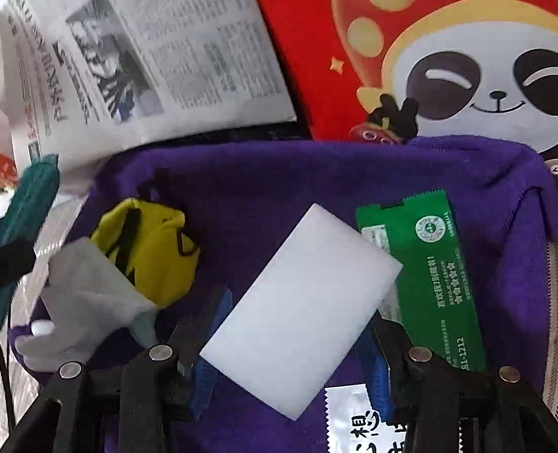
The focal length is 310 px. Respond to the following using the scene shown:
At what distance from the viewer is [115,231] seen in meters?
0.224

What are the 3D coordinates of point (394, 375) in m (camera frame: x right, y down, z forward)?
(0.029, 0.038, 0.068)

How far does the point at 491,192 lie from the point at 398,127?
0.205ft

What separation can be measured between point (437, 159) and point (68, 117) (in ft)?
0.930

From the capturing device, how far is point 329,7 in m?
0.114

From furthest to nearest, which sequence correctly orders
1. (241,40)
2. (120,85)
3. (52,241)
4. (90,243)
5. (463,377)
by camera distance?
(52,241)
(120,85)
(90,243)
(241,40)
(463,377)

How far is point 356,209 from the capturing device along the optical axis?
0.588 ft

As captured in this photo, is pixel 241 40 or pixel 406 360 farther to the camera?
pixel 241 40

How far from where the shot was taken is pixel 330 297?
8.6cm

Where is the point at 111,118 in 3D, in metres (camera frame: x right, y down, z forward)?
(-0.139, -0.087, 0.219)

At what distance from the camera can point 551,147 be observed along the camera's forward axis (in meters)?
0.116

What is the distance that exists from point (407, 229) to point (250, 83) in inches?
4.78

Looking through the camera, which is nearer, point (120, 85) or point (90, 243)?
point (90, 243)

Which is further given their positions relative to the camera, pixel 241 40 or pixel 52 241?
pixel 52 241

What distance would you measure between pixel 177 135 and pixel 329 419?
0.686ft

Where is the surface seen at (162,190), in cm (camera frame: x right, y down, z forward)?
(-9.1, -2.8, 23.0)

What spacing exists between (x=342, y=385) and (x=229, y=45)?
0.610 ft

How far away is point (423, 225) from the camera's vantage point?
0.517ft

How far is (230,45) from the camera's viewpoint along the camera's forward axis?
0.148 m

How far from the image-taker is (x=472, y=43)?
9.8 centimetres

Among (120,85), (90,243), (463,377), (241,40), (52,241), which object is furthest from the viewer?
(52,241)

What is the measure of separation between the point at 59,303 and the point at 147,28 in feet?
0.578

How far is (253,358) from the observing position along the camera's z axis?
0.260ft
